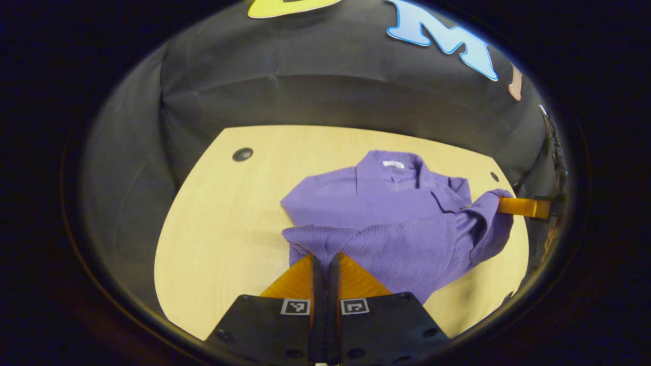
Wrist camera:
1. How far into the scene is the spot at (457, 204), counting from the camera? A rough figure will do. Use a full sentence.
The spot at (457, 204) has a depth from the camera of 10 inches.
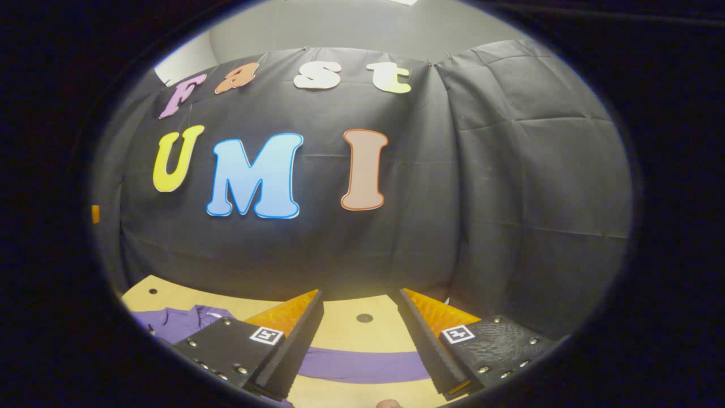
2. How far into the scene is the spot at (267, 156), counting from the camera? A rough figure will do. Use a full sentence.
The spot at (267, 156) has a depth from the camera of 21 inches.
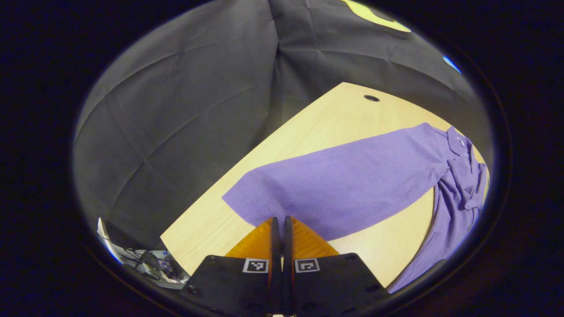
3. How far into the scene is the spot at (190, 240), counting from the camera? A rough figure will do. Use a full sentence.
The spot at (190, 240) has a depth from the camera of 5 inches.
